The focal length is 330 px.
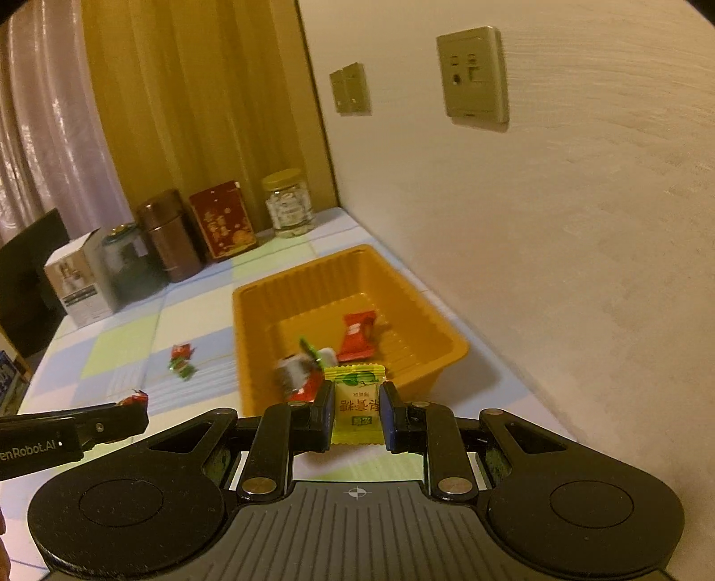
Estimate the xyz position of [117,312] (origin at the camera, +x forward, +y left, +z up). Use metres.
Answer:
(0.637, 0.552, -0.005)

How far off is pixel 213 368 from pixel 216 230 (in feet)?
1.17

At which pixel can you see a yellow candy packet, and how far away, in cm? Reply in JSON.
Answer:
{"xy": [358, 409], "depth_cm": 12.9}

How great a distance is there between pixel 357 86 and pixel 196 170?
428mm

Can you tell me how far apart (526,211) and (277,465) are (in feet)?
0.86

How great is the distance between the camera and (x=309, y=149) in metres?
0.73

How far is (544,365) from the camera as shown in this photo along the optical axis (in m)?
0.28

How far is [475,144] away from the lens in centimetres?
26.7

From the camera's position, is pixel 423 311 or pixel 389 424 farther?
pixel 423 311

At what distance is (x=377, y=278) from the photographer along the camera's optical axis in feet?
1.48

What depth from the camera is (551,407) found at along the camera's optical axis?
0.28 meters

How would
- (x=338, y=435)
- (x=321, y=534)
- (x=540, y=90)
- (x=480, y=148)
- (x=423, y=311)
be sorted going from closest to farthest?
1. (x=321, y=534)
2. (x=338, y=435)
3. (x=540, y=90)
4. (x=480, y=148)
5. (x=423, y=311)

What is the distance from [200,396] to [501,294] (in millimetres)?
380

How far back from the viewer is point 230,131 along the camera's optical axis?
64.3cm

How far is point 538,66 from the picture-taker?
158mm

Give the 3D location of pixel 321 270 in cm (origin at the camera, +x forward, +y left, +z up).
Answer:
(47.7, 4.9, 5.7)

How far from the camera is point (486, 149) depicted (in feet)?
0.84

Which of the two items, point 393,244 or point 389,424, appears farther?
point 393,244
